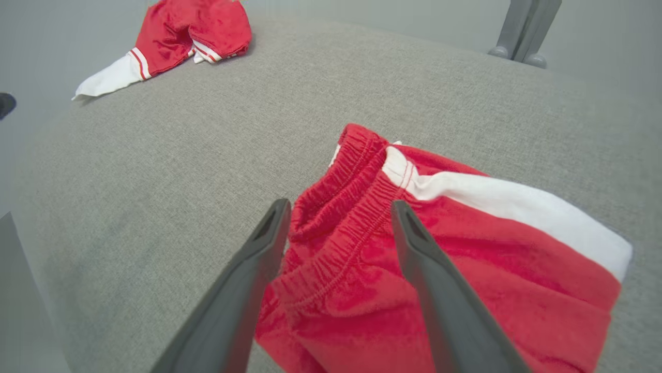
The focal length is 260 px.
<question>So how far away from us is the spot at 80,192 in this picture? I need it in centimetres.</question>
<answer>26.0 centimetres.</answer>
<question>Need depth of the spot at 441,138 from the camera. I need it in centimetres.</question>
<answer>20.8 centimetres.</answer>
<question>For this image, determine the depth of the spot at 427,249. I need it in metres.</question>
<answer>0.080 metres.</answer>
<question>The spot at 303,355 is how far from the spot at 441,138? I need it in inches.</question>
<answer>7.1 inches.</answer>
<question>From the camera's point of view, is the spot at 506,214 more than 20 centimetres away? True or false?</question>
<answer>False.</answer>
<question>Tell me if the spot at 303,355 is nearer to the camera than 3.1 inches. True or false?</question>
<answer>False.</answer>
